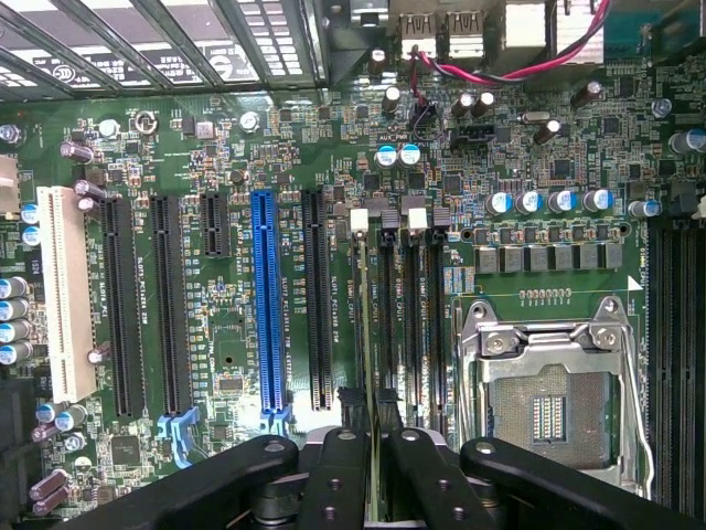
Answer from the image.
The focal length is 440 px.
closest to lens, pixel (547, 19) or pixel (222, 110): pixel (547, 19)
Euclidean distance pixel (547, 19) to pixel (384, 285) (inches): 4.4
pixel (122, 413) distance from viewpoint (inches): 7.1
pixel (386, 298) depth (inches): 7.1
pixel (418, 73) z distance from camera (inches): 6.9
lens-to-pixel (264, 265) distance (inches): 6.9
